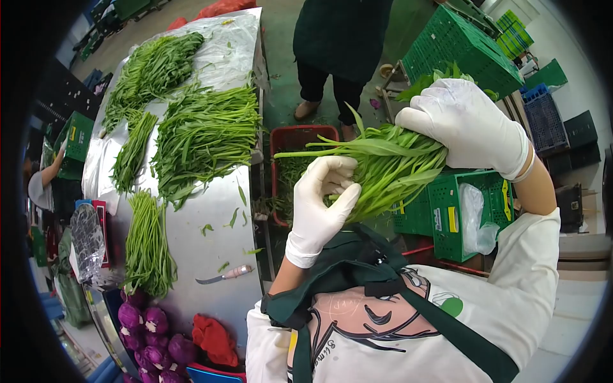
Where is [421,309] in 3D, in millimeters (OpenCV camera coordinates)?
(124, 141, 188)

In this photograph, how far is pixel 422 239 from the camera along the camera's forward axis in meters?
1.307

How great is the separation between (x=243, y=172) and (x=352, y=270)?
0.438m

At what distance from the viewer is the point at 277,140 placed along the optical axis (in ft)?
3.754

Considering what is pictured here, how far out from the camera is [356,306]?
0.719 ft

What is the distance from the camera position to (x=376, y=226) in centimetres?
140.7

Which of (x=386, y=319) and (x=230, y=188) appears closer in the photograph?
(x=386, y=319)

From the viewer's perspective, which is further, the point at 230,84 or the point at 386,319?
the point at 230,84

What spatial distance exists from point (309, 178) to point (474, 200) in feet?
3.049

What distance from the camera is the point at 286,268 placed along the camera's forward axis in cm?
27.5

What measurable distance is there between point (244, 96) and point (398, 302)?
0.660 metres

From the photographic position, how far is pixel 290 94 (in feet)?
4.736

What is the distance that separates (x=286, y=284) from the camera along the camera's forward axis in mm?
280

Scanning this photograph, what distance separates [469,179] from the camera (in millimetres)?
966

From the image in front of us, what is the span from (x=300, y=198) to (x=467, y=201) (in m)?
0.829

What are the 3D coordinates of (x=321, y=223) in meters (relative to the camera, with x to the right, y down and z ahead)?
(0.001, 0.032, 0.218)

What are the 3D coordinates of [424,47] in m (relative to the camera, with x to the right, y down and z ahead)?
(0.640, -0.905, 0.820)

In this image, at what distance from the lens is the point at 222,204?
544mm

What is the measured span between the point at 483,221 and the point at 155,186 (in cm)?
175.3

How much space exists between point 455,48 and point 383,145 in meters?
0.984
